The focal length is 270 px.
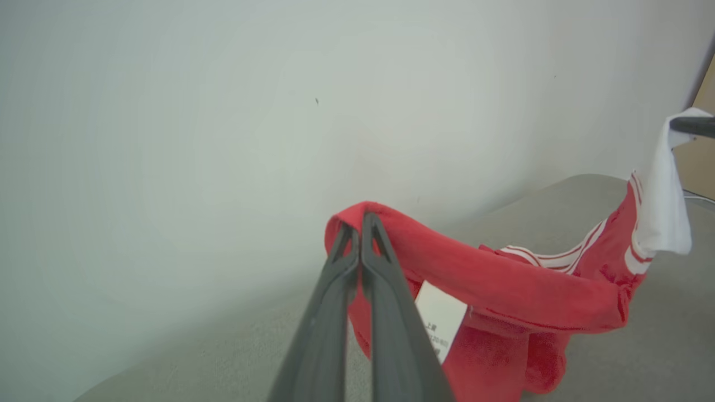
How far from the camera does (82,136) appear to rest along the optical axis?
317mm

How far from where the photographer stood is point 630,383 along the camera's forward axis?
9.31 inches

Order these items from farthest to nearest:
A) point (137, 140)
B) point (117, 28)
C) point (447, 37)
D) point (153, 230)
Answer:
point (447, 37) > point (153, 230) > point (137, 140) > point (117, 28)

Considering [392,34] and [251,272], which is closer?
[392,34]

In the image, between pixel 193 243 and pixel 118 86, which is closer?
pixel 118 86

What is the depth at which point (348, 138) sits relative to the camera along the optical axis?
1.469 ft

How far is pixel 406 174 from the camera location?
52.1cm

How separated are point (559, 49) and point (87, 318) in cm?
98.7

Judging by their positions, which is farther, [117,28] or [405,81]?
[405,81]

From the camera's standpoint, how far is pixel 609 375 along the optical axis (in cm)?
24.7

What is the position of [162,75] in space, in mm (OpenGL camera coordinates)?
(-236, 147, -324)

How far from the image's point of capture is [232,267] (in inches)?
18.22

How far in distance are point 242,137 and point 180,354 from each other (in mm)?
314

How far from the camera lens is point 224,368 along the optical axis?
32.6 centimetres

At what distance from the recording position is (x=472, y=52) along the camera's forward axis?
46.8 centimetres

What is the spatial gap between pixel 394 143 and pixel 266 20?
10.49 inches

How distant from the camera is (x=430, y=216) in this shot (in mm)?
591

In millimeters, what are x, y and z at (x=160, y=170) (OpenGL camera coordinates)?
(-265, 33, -365)

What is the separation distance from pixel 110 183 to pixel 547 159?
86.1 centimetres

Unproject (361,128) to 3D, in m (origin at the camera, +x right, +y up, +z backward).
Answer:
(0.011, 0.109, -0.449)

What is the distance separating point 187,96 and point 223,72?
0.054 metres

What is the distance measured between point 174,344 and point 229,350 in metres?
0.213

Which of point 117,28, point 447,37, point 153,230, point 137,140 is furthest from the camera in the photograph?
point 447,37
